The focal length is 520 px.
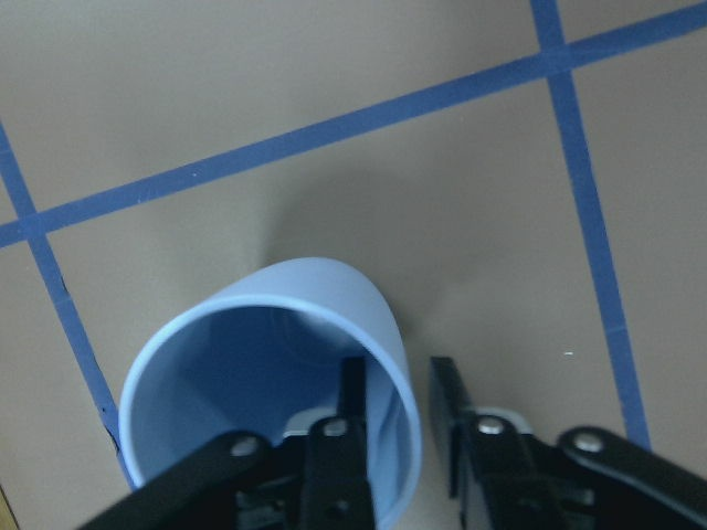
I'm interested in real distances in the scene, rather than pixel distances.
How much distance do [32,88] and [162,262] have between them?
0.092 m

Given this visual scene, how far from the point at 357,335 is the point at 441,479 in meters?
0.151

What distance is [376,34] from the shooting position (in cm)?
20.9

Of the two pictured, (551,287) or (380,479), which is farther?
(551,287)

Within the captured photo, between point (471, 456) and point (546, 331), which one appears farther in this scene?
point (546, 331)

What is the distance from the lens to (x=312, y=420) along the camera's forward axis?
124 millimetres

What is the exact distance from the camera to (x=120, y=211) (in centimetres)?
23.2

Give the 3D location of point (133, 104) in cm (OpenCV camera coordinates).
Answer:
(-9.9, -6.8, 22.2)

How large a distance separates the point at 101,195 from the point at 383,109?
132mm

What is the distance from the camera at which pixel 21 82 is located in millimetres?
223

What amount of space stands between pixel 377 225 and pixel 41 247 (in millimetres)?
156

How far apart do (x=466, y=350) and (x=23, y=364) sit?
214 mm

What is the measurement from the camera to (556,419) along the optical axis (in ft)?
0.784

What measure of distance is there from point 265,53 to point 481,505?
18.9 cm

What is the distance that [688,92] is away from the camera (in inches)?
8.12

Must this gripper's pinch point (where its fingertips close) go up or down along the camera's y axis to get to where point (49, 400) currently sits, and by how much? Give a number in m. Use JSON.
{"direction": "down", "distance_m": 0.029}

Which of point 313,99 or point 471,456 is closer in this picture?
point 471,456

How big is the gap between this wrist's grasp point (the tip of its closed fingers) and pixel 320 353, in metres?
0.083

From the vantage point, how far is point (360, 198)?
223mm

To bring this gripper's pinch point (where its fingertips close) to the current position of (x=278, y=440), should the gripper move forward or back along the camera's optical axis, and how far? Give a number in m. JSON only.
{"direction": "forward", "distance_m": 0.027}

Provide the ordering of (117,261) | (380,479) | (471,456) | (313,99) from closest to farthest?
1. (471,456)
2. (380,479)
3. (313,99)
4. (117,261)

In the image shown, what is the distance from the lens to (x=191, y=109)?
0.220 metres

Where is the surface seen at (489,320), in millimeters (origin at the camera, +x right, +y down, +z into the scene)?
(57, 26, 231)

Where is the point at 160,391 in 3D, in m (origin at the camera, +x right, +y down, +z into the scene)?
(-0.058, 0.037, 0.149)

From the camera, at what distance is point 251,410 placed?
19.7 centimetres

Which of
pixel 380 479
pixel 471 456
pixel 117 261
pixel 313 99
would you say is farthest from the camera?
pixel 117 261

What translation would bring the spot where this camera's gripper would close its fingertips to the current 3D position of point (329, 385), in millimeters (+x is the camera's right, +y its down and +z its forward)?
(-26, 15, 68)
